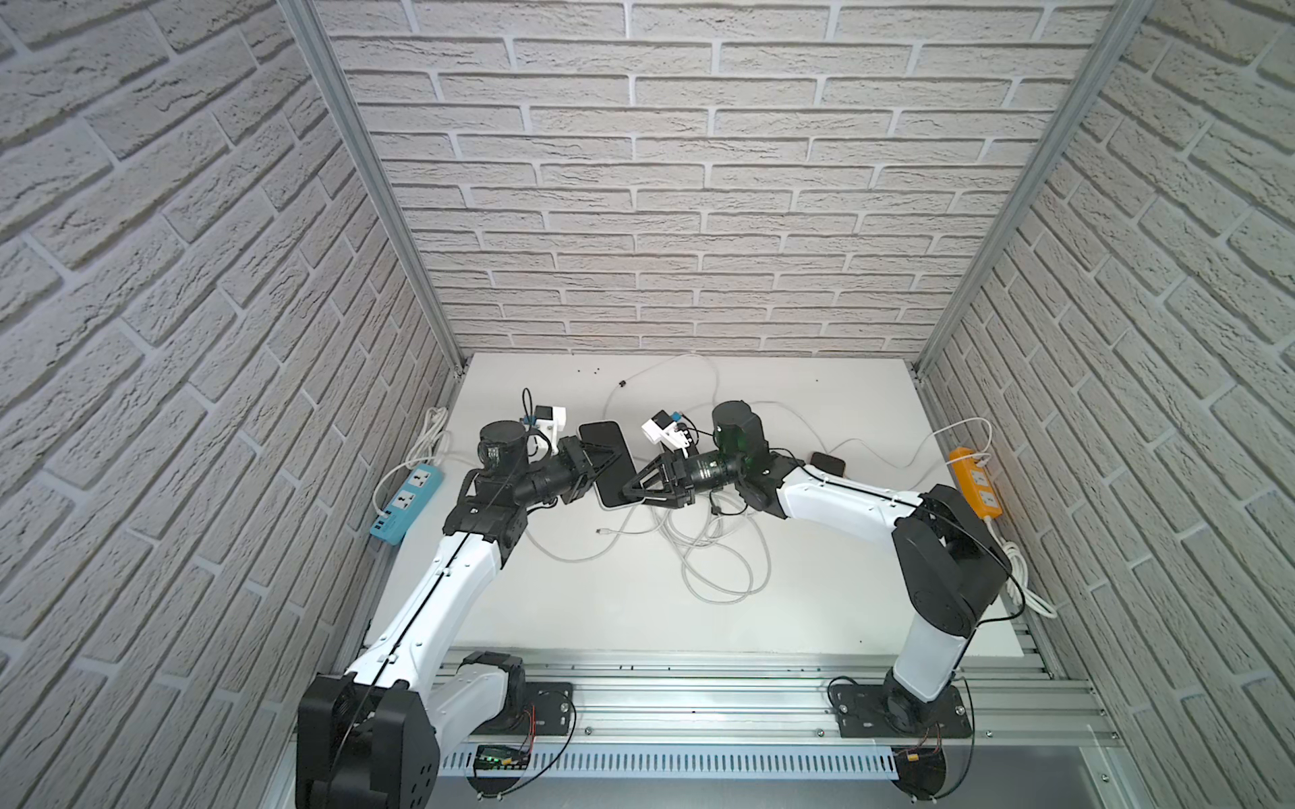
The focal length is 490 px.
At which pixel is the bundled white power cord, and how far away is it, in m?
(429, 446), 1.087 m
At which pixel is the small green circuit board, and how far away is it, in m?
(489, 758), 0.729 m
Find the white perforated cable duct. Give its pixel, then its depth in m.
(548, 762), 0.709 m
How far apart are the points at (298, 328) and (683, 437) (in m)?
0.596
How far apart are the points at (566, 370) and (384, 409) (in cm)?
42.0
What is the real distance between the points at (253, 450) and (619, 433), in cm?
48.9
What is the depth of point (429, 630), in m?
0.455
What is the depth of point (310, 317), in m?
0.744
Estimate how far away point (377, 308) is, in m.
0.924
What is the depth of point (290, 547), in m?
0.714
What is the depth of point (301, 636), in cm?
74.2
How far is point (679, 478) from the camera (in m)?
0.698
